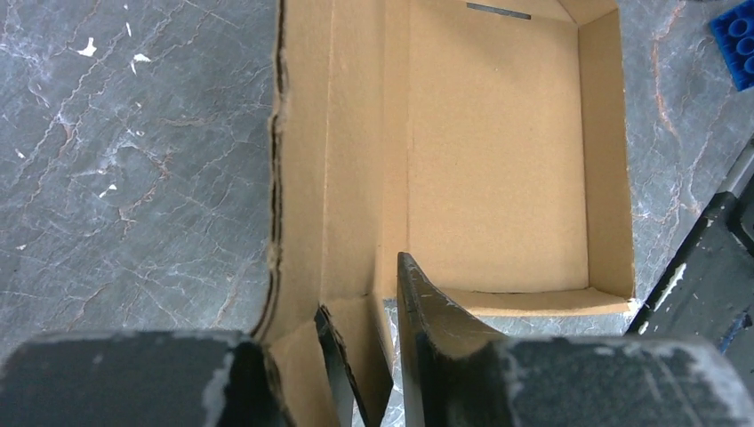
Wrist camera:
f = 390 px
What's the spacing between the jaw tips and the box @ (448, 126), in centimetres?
12.6

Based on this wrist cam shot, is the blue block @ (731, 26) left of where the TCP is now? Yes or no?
no

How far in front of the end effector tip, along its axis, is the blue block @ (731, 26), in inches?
9.1

